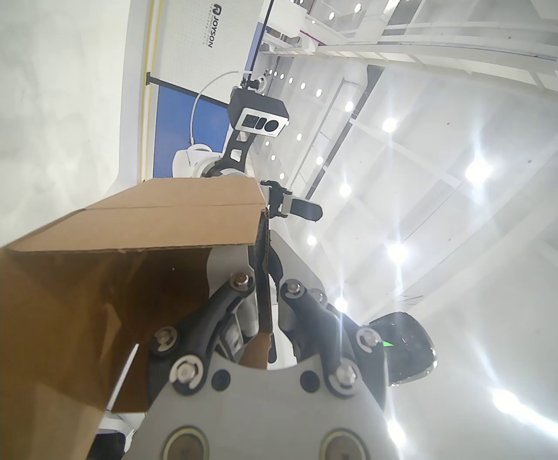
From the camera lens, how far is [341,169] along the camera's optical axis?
5.56 meters

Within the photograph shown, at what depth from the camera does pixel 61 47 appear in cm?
24.6

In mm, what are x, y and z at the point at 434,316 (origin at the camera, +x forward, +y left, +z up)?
(3645, -3063, -1502)

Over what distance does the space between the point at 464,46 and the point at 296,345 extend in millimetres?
5350

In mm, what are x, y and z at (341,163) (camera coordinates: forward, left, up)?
(5546, -2009, 1881)

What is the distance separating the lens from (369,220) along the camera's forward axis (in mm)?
4871

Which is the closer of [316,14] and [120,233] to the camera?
[120,233]

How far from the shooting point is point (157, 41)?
209.0 centimetres

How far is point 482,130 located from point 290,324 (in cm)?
516.3

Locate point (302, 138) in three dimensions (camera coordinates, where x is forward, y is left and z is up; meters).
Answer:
(6.764, -1.167, 3.120)

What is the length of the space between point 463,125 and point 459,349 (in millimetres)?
3884

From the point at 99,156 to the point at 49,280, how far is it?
503mm

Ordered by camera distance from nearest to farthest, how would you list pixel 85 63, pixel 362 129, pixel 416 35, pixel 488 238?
pixel 85 63, pixel 488 238, pixel 416 35, pixel 362 129

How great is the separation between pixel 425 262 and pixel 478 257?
835 mm

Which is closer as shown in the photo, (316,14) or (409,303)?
(409,303)

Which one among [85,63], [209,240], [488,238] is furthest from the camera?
[488,238]

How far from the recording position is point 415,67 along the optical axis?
409.9cm

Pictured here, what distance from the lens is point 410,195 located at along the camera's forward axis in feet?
13.81

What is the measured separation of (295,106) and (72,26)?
8.06m

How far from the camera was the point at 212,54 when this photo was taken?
7.325 feet

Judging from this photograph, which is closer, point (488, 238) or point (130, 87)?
point (130, 87)

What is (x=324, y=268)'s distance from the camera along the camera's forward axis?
575.1 cm

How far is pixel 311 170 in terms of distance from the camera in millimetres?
6473
